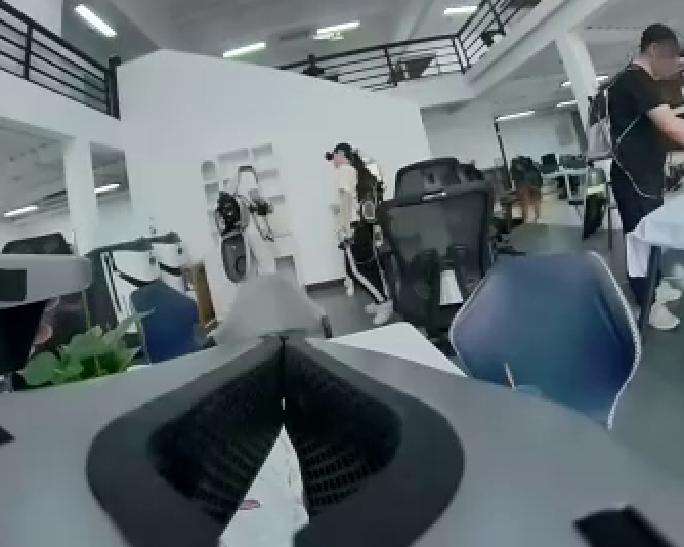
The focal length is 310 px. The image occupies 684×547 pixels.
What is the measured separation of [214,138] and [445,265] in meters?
2.992

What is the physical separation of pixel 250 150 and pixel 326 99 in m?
1.085

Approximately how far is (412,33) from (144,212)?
6980mm

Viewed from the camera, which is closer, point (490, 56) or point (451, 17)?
point (490, 56)

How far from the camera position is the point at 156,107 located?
3.015m

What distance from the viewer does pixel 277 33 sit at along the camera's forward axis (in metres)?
5.634

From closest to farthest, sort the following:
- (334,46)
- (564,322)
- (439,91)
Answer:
(564,322) < (439,91) < (334,46)

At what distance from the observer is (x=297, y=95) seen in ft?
10.285

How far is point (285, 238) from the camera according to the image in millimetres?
3416

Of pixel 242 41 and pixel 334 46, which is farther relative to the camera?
pixel 334 46

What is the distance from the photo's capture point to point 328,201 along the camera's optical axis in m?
3.412

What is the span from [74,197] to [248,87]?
7.725 ft

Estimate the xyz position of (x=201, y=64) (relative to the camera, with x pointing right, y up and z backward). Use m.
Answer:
(-1.694, 2.516, -2.940)

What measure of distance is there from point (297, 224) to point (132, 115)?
2635 millimetres

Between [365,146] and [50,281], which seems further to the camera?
[365,146]

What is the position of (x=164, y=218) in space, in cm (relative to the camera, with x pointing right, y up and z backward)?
(-210.4, 58.5, -327.0)

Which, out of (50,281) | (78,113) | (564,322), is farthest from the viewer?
(78,113)

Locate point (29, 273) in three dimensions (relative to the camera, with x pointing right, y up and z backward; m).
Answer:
(-0.182, -0.012, -0.132)

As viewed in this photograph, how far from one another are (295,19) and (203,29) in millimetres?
2118

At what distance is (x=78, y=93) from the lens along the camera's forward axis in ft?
8.413

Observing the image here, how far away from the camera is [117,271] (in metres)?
2.378

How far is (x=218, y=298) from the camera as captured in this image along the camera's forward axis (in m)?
3.249

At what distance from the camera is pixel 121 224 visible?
4.663 metres
